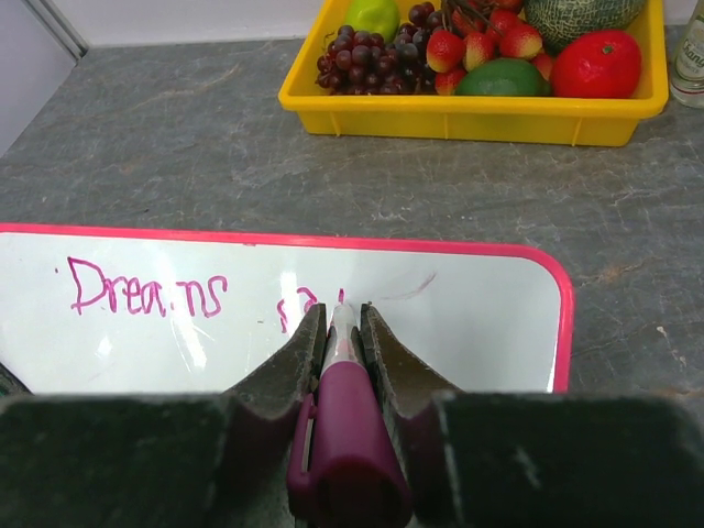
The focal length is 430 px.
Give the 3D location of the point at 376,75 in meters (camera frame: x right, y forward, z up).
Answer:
(0.030, 0.482, 0.213)

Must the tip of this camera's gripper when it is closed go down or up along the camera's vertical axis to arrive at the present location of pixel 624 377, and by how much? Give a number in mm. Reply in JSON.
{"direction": "down", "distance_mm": 66}

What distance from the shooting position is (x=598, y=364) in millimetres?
326

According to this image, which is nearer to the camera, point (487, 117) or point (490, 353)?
point (490, 353)

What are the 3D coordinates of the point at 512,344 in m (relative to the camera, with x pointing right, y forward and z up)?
(0.076, 0.201, -0.038)

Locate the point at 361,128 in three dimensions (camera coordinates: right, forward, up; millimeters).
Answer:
(13, 487, 155)

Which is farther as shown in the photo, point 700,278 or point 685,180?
point 685,180

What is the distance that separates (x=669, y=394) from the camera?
307 millimetres

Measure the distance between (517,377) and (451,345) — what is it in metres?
0.033

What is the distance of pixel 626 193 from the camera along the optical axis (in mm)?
393

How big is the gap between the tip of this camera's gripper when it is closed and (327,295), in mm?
71

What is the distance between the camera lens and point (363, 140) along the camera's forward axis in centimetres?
50.0

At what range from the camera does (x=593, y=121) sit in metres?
0.391

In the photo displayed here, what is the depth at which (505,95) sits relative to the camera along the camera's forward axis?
412mm

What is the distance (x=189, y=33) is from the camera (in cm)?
71.0

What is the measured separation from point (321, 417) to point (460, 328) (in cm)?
13.8

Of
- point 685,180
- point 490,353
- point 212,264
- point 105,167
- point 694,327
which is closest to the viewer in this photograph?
point 490,353

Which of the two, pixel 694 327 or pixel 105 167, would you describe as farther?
pixel 105 167

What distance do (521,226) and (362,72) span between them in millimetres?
246

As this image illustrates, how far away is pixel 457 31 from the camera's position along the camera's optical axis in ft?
1.508

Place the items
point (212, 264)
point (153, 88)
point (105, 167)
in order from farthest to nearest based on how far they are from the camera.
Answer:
point (153, 88) → point (105, 167) → point (212, 264)

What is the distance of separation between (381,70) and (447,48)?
3.00 inches

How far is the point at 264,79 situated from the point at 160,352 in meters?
0.475

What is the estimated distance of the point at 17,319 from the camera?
26.9 cm

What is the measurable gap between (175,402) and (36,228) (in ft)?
0.948

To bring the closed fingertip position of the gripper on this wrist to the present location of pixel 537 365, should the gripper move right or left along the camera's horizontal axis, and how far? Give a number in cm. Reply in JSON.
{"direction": "right", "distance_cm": 8.9}

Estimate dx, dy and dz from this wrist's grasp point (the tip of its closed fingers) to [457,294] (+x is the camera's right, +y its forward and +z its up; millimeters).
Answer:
(53, 54, 4)
